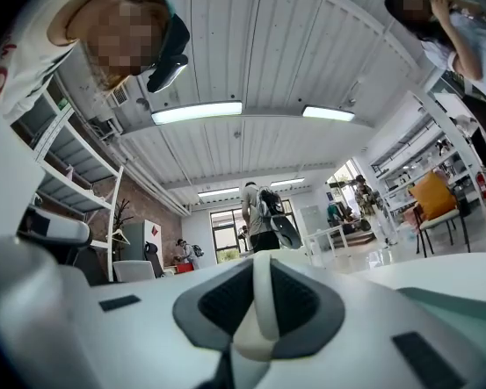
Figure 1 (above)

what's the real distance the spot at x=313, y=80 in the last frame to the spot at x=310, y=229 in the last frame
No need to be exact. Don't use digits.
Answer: four hundred forty-six centimetres
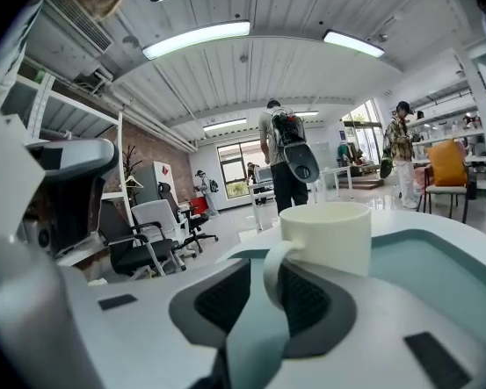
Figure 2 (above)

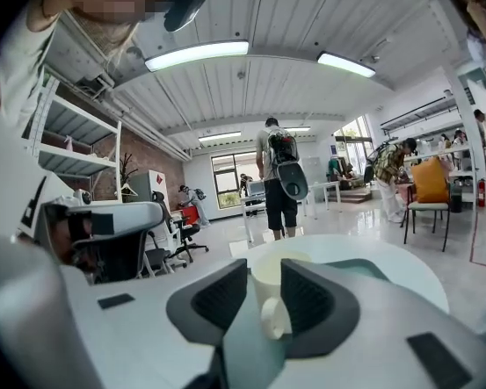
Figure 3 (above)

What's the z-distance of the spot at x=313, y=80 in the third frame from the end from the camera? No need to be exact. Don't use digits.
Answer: one hundred fifty-three centimetres
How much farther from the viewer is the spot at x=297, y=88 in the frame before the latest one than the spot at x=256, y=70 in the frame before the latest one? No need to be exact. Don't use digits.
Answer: sixty centimetres
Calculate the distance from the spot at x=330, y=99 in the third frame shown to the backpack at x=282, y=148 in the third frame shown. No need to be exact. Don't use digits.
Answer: two hundred seventy-eight centimetres
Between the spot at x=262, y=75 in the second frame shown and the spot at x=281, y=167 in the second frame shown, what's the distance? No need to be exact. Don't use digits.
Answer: two hundred seventeen centimetres
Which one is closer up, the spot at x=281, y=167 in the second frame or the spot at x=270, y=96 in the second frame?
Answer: the spot at x=281, y=167 in the second frame
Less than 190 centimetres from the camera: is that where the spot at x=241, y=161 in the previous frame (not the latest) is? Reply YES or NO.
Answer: NO
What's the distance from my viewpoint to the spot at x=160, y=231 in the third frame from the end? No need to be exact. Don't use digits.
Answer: two hundred thirty-five centimetres
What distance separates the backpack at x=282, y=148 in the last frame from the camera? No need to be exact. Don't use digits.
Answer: one hundred thirty-eight centimetres
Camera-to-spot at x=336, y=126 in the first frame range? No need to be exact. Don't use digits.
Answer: two hundred forty-three centimetres
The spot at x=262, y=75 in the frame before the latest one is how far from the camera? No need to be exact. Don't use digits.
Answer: two hundred five centimetres
